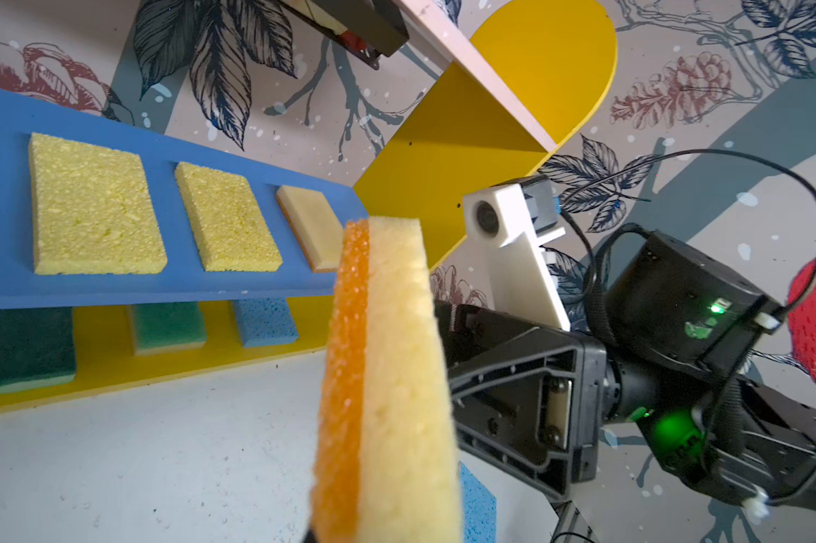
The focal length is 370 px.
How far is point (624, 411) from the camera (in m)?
0.222
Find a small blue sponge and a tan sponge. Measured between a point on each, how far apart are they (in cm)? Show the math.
Small blue sponge: at (262, 315), depth ~ 48.1 cm
Tan sponge: at (95, 227), depth ~ 26.3 cm
Gap in the image plane ~ 12.7 cm
Depth gap = 48.1 - 26.3 = 21.8 cm
Straight-line distance = sqrt(gap in the image plane**2 + depth gap**2) = sqrt(12.7**2 + 21.8**2) = 25.2 cm
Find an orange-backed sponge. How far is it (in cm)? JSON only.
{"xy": [386, 492], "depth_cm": 4.6}
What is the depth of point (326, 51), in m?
0.649
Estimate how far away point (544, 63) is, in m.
0.453
